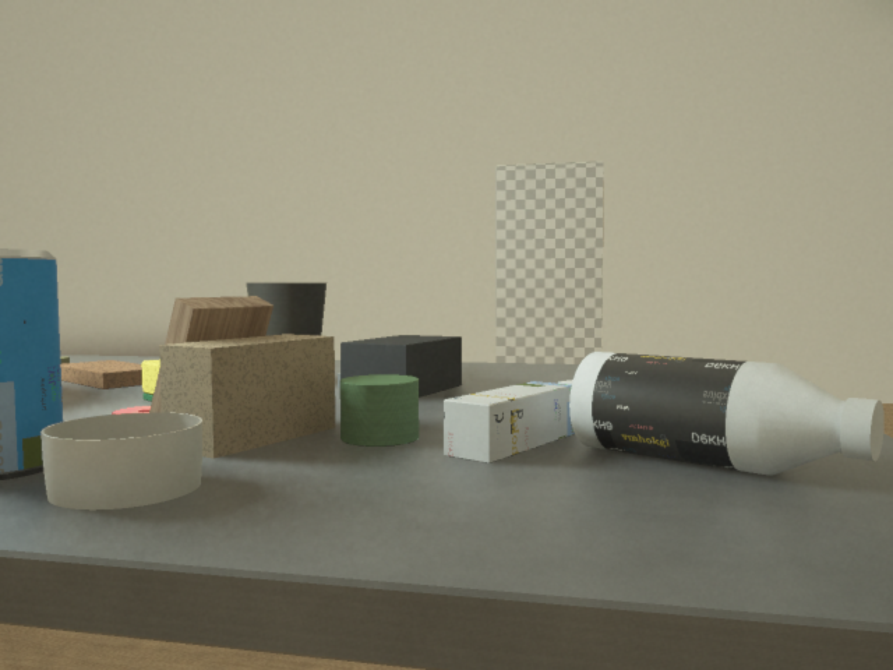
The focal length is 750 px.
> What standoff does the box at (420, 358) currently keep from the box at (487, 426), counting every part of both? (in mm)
159
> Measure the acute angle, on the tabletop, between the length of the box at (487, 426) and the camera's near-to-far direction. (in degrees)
38
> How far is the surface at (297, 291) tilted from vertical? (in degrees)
7
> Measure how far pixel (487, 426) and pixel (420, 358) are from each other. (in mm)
256
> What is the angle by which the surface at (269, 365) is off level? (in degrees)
90
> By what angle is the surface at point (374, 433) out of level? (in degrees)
90
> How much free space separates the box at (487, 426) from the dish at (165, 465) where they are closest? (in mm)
137
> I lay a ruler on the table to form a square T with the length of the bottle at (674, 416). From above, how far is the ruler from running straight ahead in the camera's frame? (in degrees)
41
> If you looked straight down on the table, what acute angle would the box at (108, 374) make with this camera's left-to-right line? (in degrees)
42
